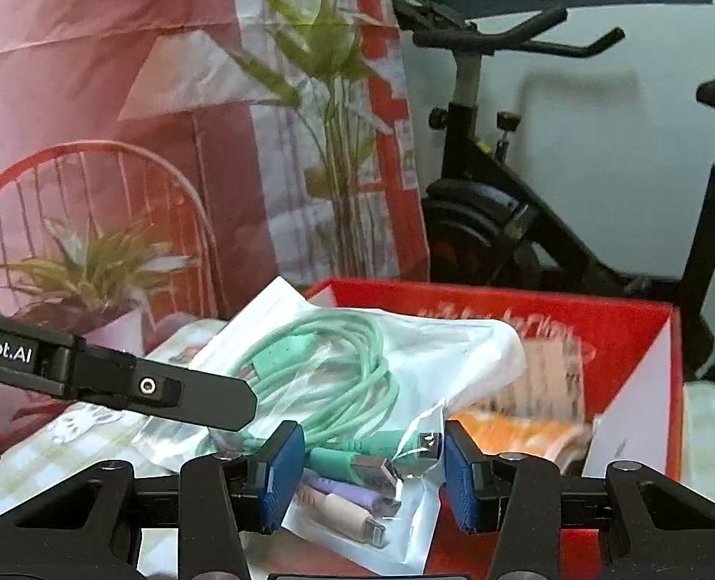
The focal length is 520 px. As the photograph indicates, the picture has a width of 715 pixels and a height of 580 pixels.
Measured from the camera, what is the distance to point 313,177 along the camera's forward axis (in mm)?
908

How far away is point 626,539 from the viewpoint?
60mm

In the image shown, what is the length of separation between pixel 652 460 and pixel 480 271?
0.972 metres

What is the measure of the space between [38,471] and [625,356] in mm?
559

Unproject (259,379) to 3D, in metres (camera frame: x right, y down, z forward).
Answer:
(-0.036, 0.033, 0.188)

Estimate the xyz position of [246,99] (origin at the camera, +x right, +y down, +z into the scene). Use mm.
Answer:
(-177, -303, 781)

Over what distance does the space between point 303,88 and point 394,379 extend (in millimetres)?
805

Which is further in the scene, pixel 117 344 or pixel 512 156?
pixel 512 156

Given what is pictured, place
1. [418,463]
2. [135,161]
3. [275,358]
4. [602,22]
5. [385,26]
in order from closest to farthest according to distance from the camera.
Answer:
[418,463]
[275,358]
[135,161]
[385,26]
[602,22]

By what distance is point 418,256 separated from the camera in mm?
1134

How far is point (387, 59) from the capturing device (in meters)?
0.981

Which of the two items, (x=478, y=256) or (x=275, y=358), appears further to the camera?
(x=478, y=256)

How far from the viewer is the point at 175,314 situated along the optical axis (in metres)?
0.751

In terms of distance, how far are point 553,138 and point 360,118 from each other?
0.571 metres

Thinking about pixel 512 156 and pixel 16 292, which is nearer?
pixel 16 292

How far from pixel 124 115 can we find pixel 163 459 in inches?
23.40

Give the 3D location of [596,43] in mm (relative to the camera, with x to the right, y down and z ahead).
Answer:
(537, -567, 1004)

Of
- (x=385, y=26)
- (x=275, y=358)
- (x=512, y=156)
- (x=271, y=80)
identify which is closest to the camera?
(x=275, y=358)

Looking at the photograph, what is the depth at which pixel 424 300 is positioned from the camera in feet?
1.428

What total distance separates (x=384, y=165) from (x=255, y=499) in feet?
3.227

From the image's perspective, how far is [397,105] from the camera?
1.025m

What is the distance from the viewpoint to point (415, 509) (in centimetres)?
13.2

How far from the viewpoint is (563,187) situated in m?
1.263
